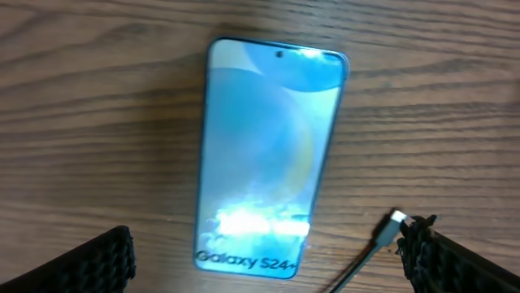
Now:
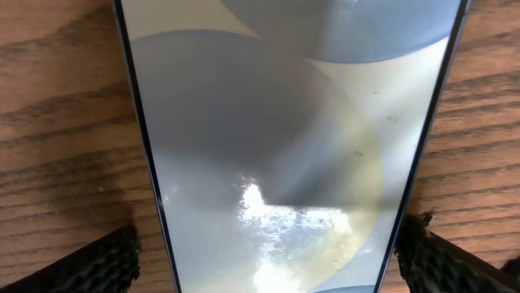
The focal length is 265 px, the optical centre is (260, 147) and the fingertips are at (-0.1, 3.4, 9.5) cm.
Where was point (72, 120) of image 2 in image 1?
[167, 101]
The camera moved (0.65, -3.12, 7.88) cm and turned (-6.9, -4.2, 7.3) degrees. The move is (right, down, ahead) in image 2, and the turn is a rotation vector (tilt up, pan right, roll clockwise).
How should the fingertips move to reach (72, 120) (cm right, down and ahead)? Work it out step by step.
Match in image 1: (167, 101)
Lens distortion: small
Without the rotation = (167, 101) rotated by (6.9, 4.2, -7.3) degrees = (179, 80)
Shift in x = 179 - 72 = 107 px
Pixels from centre = 179 - 260 = -81 px
Depth = (focal length * move right - pixels from centre * move ahead) / shift = (265 * 0.65 - (-81) * 7.88) / 107 = (172.25 - (-638.28)) / 107 = 810.53 / 107 = 7.6 cm
Right of the camera = (x - centre x) * depth / focal length = (72 - 260) * 7.6 / 265 = -5.4 cm
Down from the camera = (y - centre y) * depth / focal length = (120 - 147) * 7.6 / 265 = -0.8 cm
Offset = (right, down, depth) - fingertips = (-5.4, -0.8, 7.6) - (-0.1, 3.4, 9.5) = (-5.3, -4.2, -1.9) cm
Between the fingers? no
